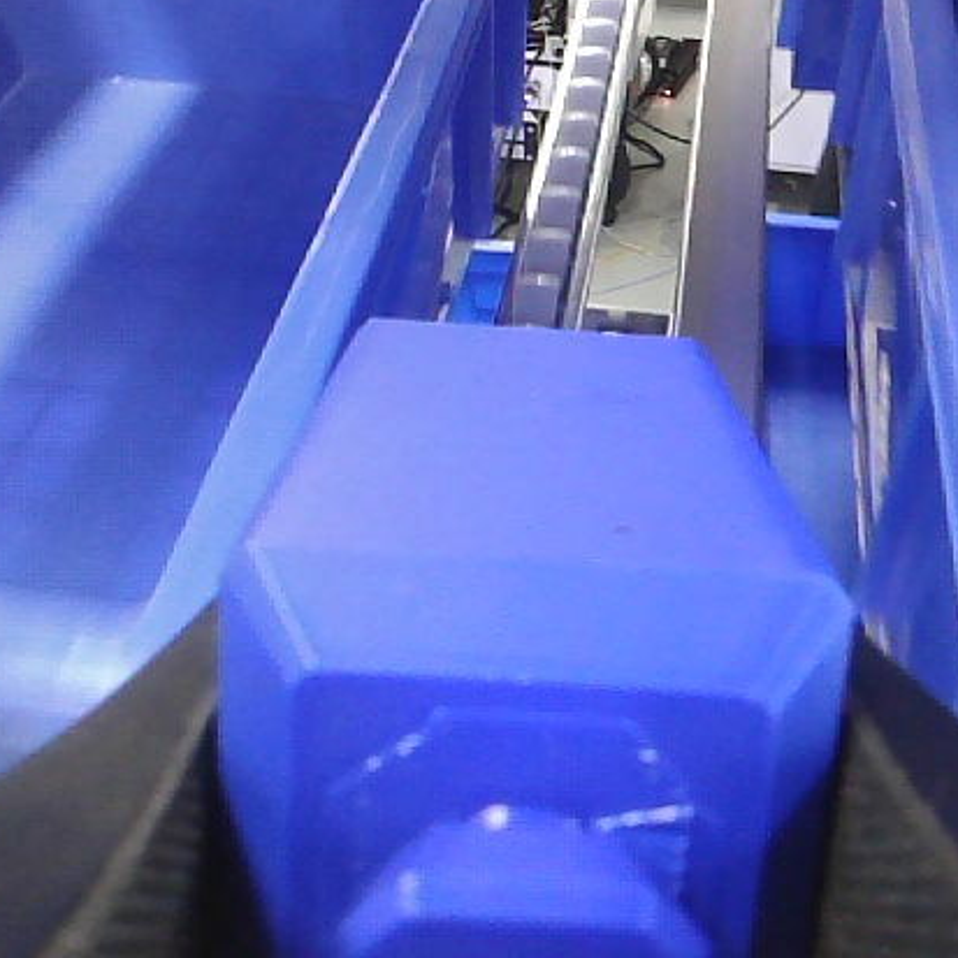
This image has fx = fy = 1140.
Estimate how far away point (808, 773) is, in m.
0.087
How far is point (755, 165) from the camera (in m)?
0.583
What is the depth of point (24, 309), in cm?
53.2
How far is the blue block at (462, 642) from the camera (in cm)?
8.5
